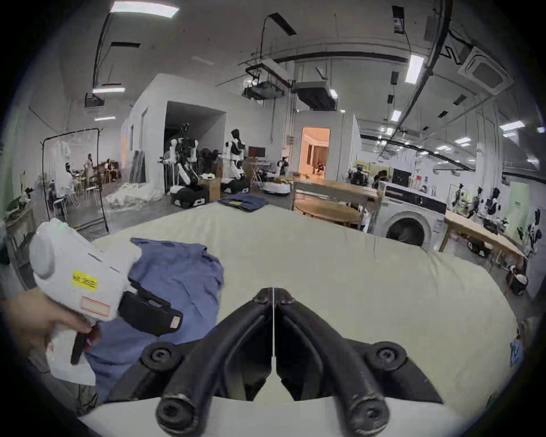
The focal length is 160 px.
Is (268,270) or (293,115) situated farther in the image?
(293,115)

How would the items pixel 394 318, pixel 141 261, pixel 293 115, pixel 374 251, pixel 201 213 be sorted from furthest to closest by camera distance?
1. pixel 293 115
2. pixel 201 213
3. pixel 374 251
4. pixel 141 261
5. pixel 394 318

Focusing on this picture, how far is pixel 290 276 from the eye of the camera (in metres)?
0.443

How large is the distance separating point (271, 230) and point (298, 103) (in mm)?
6835

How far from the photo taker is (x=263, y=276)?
43.4 centimetres

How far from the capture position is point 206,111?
3828 mm

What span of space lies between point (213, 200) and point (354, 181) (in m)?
2.581

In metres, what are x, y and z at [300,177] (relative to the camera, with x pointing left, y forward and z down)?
(-0.292, 1.659, -0.436)

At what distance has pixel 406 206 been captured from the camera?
3.083 feet

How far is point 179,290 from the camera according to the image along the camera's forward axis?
32.8 centimetres

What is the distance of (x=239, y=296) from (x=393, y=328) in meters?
0.389

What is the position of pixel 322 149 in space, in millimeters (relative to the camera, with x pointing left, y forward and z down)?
(-2028, 6124, -2864)

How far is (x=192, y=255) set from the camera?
1.462 ft

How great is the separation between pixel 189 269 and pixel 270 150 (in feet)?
20.267

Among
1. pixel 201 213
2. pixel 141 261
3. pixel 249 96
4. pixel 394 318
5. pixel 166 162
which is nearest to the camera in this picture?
pixel 394 318

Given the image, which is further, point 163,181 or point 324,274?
point 163,181

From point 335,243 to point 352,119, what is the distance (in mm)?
6184

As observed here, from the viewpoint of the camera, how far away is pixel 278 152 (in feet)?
19.021

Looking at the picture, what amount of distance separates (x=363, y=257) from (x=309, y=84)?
5.413m

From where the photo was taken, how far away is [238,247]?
558mm

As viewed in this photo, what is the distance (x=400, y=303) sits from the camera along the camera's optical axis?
1.066ft

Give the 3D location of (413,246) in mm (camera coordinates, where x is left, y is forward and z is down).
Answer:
(-799, 683, 157)

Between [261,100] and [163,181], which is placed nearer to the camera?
[163,181]
